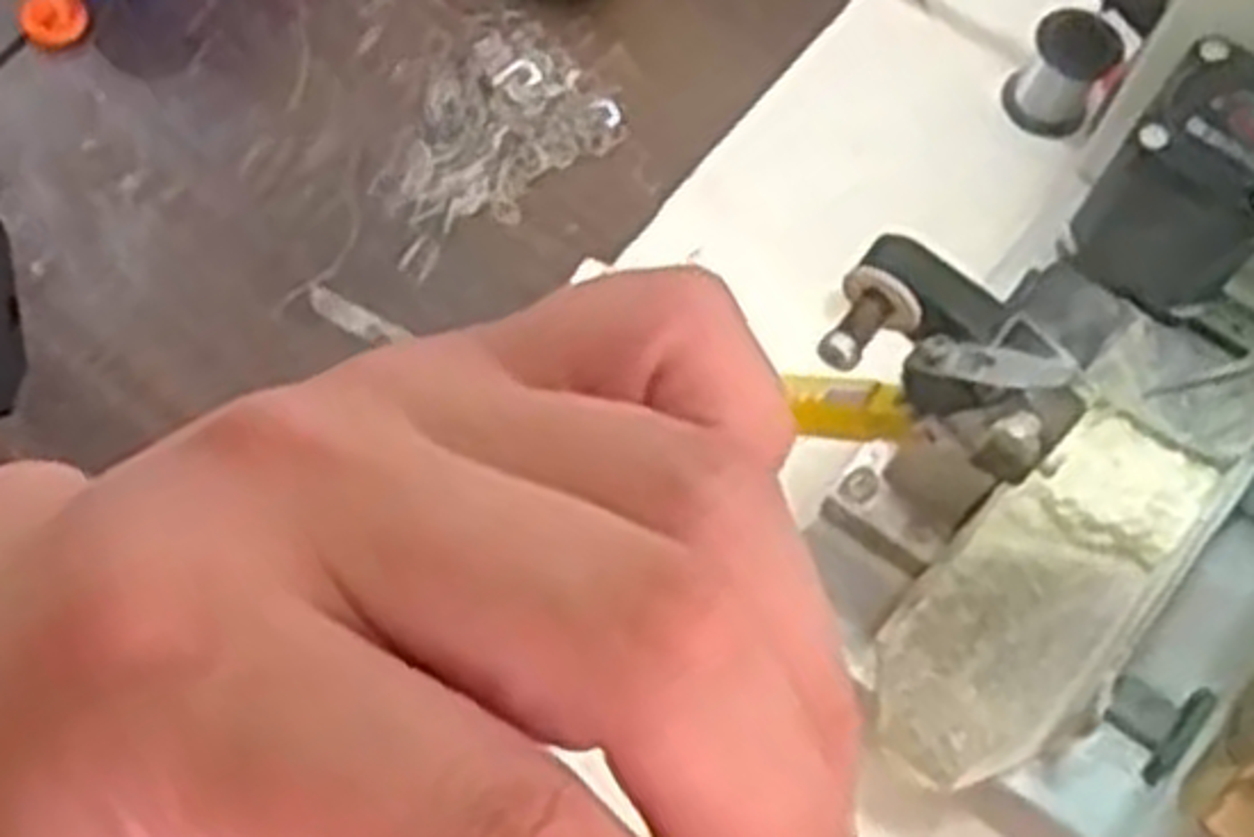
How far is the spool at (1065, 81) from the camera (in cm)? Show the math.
Edges: (1103, 12), (1031, 136)
Real size ≈ 4.6 cm
Apparent size = √((1103 − 1031)² + (136 − 12)²) = 143 px
Focal length ≈ 1650 px
Depth = focal length × real size ÷ apparent size = 1650 × 4.6 ÷ 143 = 53.1 cm
